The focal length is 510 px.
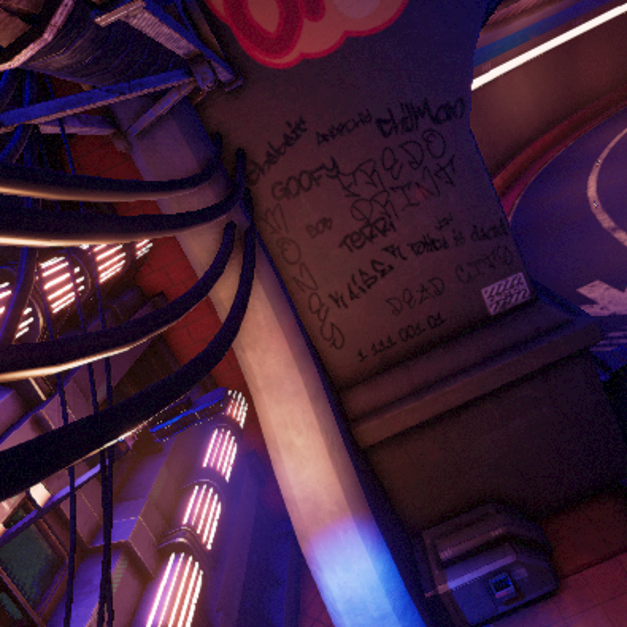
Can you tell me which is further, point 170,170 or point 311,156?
point 311,156

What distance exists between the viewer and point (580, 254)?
2182 cm

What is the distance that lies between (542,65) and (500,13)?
12838 mm

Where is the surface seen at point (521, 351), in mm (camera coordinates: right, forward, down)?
(4107, 9901, 699)

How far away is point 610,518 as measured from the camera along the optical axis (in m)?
10.6

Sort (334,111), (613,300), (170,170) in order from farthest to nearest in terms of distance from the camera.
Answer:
1. (613,300)
2. (334,111)
3. (170,170)

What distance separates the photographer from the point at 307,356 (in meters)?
8.50

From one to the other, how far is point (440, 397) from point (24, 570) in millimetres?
7008

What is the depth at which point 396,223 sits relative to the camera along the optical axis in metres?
9.71

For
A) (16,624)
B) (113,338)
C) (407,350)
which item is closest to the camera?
(113,338)

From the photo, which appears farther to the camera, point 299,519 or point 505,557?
point 505,557

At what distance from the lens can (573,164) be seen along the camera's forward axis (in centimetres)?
3481

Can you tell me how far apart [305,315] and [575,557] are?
7.07 meters

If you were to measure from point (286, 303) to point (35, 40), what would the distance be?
5632 millimetres

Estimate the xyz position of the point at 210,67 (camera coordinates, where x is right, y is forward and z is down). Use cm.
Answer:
(-123, 584, -296)

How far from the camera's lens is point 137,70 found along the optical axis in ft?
18.7

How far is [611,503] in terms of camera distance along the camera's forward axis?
1084 centimetres

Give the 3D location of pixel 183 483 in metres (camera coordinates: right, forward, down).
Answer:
(-2.34, 9.99, 3.02)

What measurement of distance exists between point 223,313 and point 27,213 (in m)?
6.32

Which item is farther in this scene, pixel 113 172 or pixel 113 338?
pixel 113 172

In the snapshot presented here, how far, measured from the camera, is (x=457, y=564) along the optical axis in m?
9.96

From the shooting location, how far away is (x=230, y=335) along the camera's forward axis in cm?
503

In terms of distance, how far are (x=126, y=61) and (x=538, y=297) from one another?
874 cm
